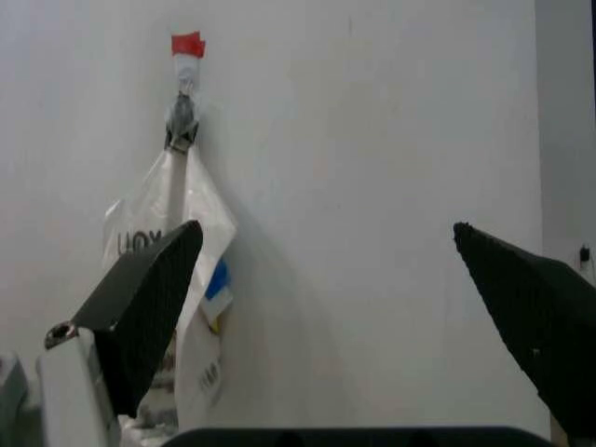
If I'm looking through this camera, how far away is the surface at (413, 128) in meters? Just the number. 0.45
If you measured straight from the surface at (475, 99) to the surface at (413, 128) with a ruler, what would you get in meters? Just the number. 0.10
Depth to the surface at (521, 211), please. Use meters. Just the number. 0.41
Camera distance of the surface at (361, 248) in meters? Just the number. 0.43
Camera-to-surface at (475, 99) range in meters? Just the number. 0.44
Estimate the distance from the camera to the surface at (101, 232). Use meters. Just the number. 0.50
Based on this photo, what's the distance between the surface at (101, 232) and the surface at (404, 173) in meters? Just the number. 0.49
